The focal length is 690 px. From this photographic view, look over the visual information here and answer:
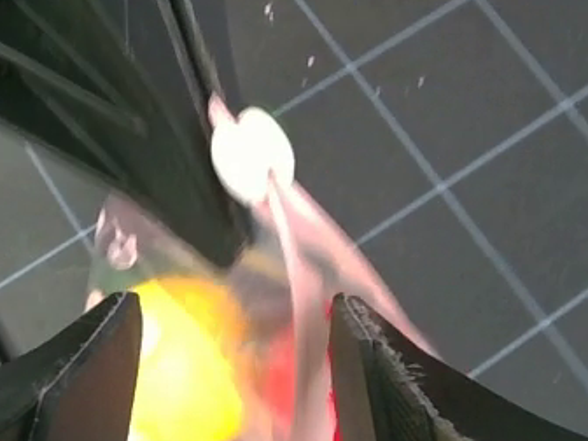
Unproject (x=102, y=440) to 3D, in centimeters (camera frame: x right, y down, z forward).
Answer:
(-3.0, 3.4, 10.4)

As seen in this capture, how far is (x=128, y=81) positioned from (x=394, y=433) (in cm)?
8.4

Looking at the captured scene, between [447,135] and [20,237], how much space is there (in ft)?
0.964

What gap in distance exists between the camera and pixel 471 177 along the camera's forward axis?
468mm

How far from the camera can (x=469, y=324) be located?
17.48 inches

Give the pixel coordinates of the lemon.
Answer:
[181, 361]

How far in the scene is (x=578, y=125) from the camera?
0.482 m

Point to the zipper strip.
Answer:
(298,333)

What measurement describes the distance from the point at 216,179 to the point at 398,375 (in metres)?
0.063

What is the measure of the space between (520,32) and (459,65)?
52 millimetres

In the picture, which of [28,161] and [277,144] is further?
[28,161]

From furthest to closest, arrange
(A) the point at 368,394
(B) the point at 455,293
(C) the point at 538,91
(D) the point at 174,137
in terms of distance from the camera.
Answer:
(C) the point at 538,91 > (B) the point at 455,293 > (D) the point at 174,137 > (A) the point at 368,394

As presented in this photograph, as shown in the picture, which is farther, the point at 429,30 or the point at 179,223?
the point at 429,30

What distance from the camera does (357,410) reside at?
0.359 feet

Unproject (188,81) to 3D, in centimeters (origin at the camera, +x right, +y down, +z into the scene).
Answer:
(-2.1, -2.8, 13.7)

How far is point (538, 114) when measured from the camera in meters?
0.482

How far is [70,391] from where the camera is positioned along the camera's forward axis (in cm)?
8.8

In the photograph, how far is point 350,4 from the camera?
0.494 meters

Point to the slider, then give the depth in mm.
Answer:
(252, 154), 141 mm

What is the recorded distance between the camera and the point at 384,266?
1.475ft
